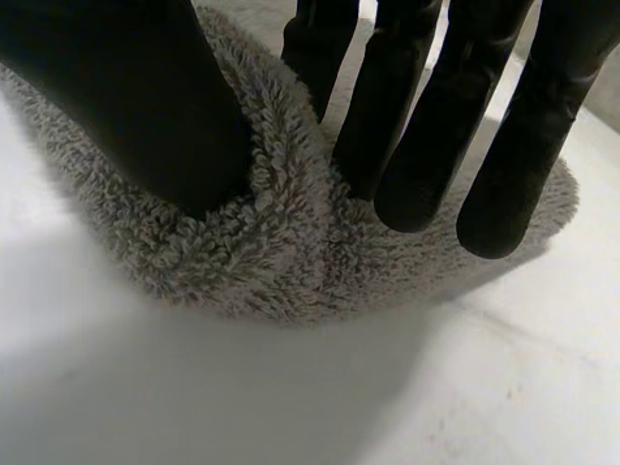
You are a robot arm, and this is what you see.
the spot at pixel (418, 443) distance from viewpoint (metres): 0.125
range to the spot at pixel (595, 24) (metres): 0.096
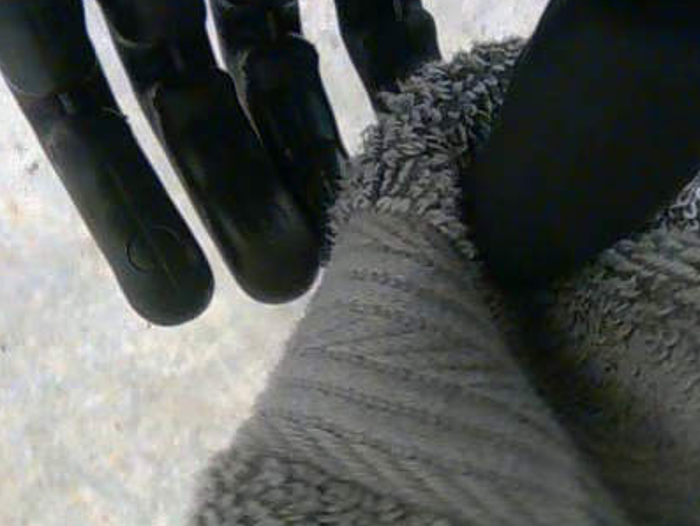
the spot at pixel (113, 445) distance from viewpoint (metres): 0.611
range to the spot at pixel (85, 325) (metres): 0.616
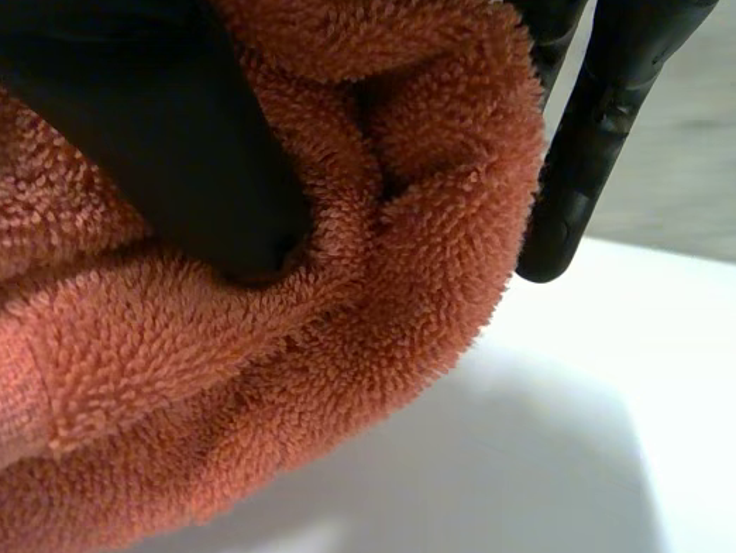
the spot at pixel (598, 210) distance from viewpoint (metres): 0.490
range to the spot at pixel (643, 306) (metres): 0.307
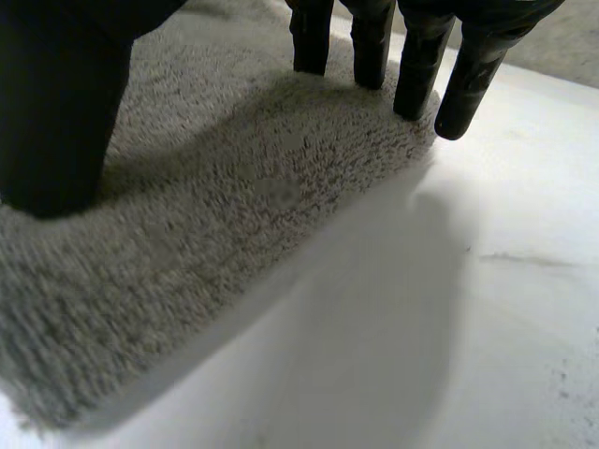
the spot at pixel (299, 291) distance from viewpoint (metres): 0.122
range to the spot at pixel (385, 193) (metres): 0.189
